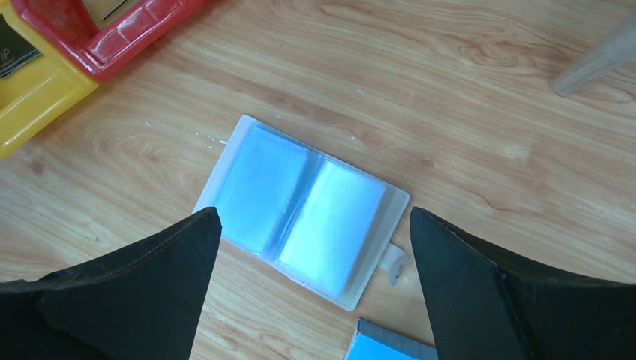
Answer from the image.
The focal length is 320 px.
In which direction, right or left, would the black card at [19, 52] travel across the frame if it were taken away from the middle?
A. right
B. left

B

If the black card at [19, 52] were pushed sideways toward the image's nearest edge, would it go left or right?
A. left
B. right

A

